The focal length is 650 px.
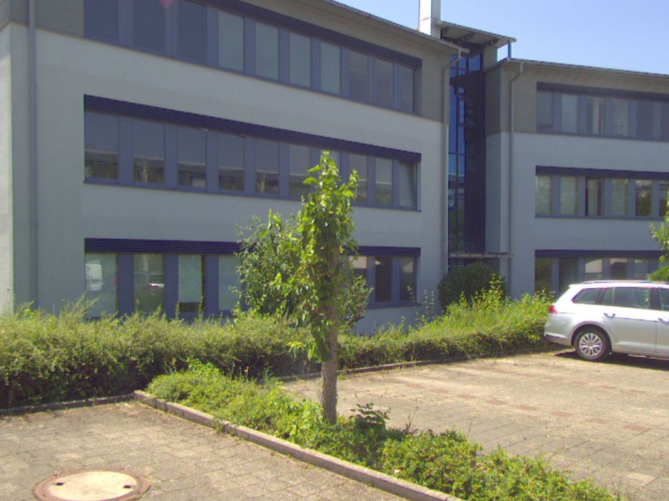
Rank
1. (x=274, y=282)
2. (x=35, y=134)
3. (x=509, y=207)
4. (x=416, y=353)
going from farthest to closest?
(x=509, y=207) > (x=35, y=134) > (x=416, y=353) > (x=274, y=282)

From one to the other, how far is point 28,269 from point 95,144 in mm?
3298

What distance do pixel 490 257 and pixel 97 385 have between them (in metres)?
21.3

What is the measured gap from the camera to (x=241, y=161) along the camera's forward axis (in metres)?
18.0

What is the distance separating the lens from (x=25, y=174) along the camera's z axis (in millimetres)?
13696

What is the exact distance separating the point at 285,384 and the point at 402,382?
1.65m

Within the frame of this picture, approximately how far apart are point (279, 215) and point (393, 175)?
1756 cm

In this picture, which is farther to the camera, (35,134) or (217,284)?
(217,284)

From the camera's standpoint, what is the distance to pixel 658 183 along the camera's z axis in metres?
28.3

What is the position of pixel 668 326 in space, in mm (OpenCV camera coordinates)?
(5652, 1264, 11358)

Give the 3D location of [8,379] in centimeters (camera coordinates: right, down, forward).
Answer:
(-326, 123, 620)

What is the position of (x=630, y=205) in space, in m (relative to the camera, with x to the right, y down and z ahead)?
(12.27, -1.76, 28.01)

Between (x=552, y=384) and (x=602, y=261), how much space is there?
65.4ft

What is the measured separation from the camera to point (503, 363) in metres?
11.1

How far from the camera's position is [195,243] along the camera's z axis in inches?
655

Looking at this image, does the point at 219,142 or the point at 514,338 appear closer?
the point at 514,338

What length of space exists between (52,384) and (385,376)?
14.9 ft

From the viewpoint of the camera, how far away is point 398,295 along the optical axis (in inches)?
883

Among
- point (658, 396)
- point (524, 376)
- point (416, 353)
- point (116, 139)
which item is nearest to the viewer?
point (658, 396)

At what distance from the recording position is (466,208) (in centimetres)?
2681

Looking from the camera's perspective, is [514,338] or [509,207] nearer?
[514,338]

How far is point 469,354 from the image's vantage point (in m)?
11.7

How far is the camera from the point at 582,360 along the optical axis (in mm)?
11782
